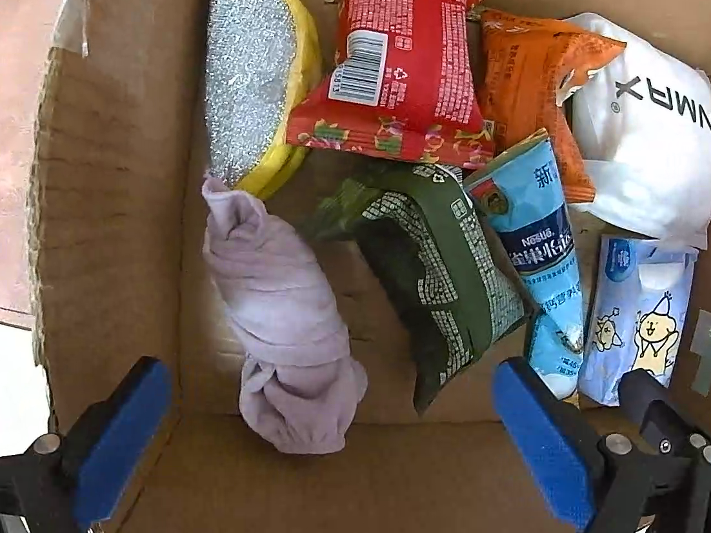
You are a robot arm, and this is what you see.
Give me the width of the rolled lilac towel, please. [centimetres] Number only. 4.5
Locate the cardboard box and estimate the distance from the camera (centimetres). <108, 167>, 11.0 centimeters
